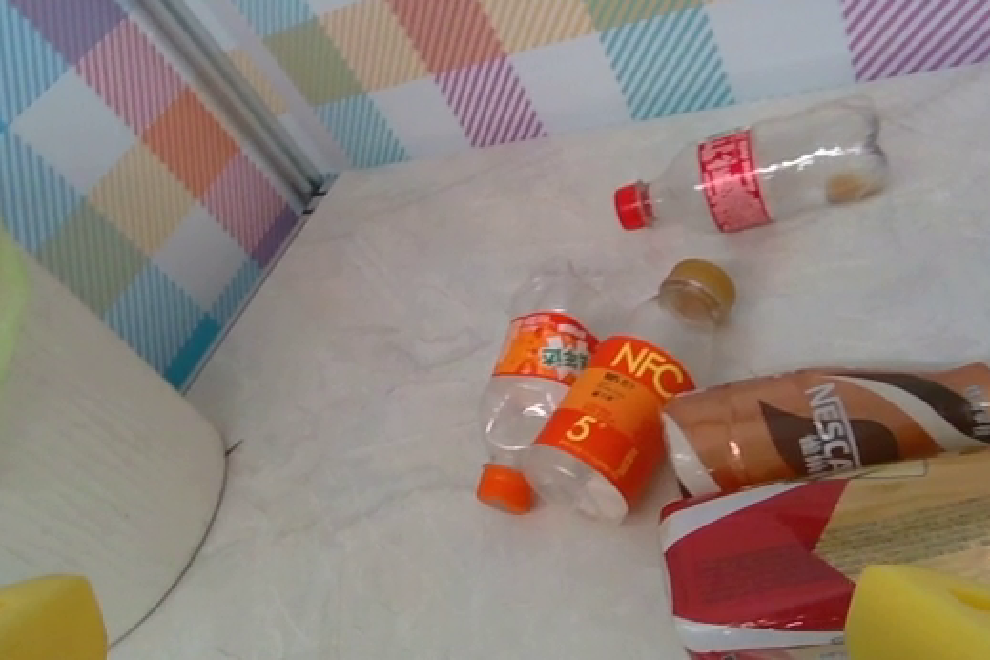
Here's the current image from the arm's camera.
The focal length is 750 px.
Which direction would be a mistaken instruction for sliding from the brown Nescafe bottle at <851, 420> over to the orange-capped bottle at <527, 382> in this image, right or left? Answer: Right.
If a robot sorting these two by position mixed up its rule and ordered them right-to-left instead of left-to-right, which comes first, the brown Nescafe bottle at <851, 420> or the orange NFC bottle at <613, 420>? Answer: The brown Nescafe bottle.
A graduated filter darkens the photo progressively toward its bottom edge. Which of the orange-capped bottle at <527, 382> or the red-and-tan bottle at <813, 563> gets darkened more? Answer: The red-and-tan bottle.
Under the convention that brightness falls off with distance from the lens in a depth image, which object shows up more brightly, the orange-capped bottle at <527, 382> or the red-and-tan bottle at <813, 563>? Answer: The red-and-tan bottle.
